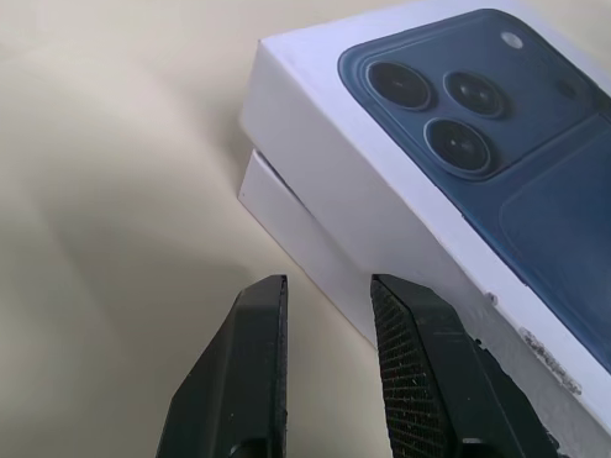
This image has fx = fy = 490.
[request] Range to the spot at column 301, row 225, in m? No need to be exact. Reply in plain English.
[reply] The spot at column 301, row 225 sits about 0.12 metres away.
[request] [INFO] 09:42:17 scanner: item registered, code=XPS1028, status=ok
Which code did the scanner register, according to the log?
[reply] XPS1028
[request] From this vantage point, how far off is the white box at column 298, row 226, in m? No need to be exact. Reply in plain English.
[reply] Looks like 0.12 metres.
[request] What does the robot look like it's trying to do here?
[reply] It seems to be handling a white phone box, perhaps to open it or pick it up.
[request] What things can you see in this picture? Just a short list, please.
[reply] Phone box, gripper fingers, pale surface
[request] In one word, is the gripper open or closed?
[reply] Open
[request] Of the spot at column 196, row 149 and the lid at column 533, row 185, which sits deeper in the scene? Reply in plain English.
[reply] I'd go with the spot at column 196, row 149.
